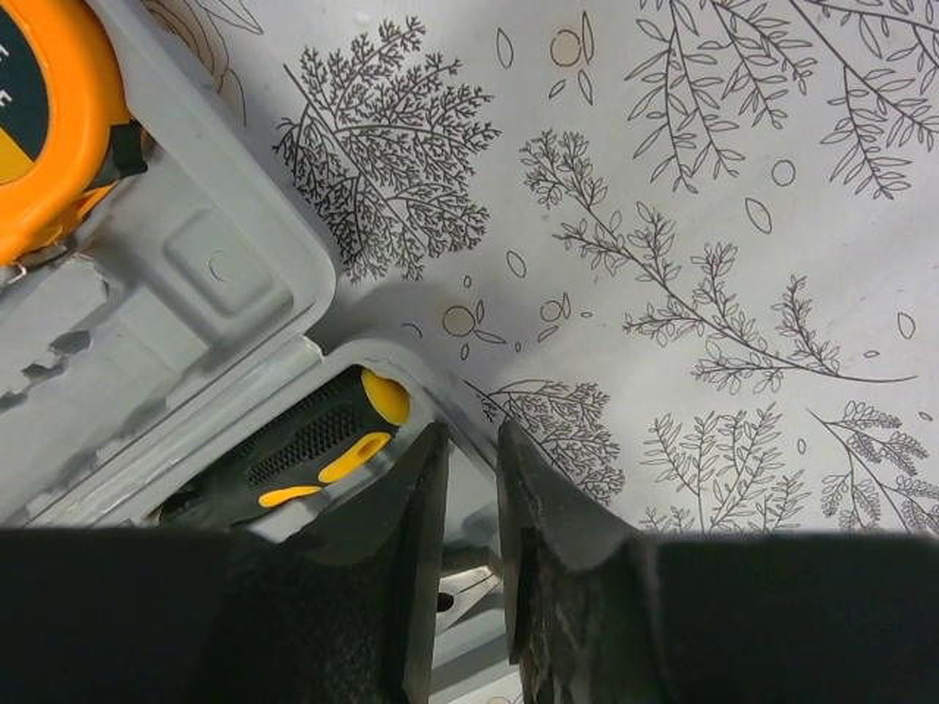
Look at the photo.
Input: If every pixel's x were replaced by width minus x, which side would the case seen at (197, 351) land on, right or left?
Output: right
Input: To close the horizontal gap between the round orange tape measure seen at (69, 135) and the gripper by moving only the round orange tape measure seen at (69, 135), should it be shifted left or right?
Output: right
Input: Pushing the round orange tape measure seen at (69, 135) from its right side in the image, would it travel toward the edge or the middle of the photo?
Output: the edge
